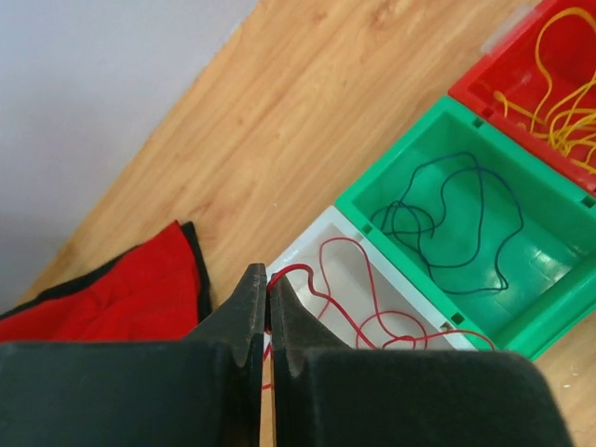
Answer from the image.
How much distance separates the camera from the spot at [542, 56]?
Options: 109.9 cm | 34.4 cm | 74.6 cm | 50.6 cm
-> 34.4 cm
Please estimate how far the spot at [542, 56] lies from the spot at [542, 337].
Options: 48.9 cm | 22.6 cm
-> 22.6 cm
closest to cam between the spot at [252, 80] and the spot at [542, 337]?
Options: the spot at [542, 337] | the spot at [252, 80]
-> the spot at [542, 337]
Does the spot at [418, 124] or the spot at [240, 258] sit farther from the camera?
Options: the spot at [240, 258] | the spot at [418, 124]
-> the spot at [240, 258]
